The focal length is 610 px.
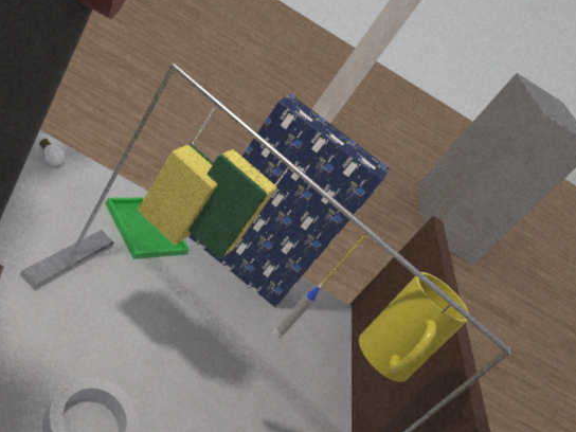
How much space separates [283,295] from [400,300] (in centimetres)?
37.2

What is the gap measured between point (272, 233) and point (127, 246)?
0.761ft

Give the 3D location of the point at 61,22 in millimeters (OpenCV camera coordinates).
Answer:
(-156, -133, 404)

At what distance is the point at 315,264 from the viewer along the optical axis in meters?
2.546

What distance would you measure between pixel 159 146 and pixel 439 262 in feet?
5.832

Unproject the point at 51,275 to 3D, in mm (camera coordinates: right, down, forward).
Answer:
(-321, 82, 814)

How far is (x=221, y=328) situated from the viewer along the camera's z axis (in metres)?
0.944

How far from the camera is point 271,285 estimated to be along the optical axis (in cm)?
103.4

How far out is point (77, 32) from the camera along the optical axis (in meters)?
0.427

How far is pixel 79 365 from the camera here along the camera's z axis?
2.488 feet

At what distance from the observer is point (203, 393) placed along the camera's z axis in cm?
83.9

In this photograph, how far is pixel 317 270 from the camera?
2522 mm

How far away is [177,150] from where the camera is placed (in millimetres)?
687

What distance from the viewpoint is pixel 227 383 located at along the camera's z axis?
34.41 inches

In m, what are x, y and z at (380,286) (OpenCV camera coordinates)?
(0.163, 0.124, 1.111)
